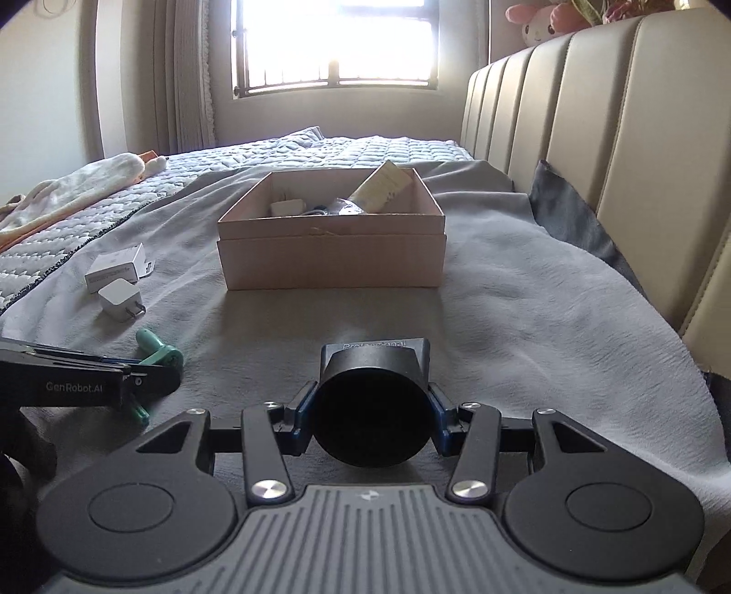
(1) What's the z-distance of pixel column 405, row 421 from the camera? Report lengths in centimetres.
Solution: 11.7 centimetres
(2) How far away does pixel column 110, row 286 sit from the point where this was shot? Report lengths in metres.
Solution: 0.271 metres
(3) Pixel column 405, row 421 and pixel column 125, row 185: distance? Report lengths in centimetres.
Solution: 115.7 centimetres
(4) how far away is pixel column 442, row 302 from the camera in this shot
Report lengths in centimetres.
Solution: 28.8 centimetres
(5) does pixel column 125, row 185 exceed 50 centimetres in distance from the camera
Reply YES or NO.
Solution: YES
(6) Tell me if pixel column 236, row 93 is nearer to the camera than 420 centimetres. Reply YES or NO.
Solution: YES
